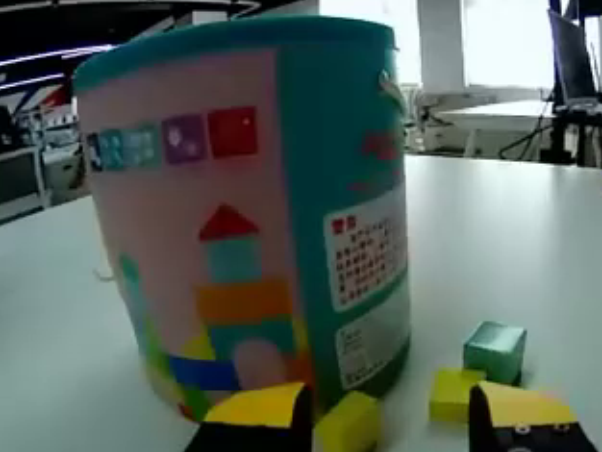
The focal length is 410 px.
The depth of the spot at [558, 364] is 20.8 cm.
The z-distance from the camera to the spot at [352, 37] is 15.9 cm.
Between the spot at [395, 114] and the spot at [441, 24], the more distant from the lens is the spot at [441, 24].
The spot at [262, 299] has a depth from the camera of 17.6 cm.
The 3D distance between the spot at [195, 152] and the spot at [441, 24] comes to 518.4 cm.
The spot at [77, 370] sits 27.1 cm from the camera.
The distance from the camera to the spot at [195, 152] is 15.5 cm.
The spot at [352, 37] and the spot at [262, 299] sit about 12.0 cm from each other.
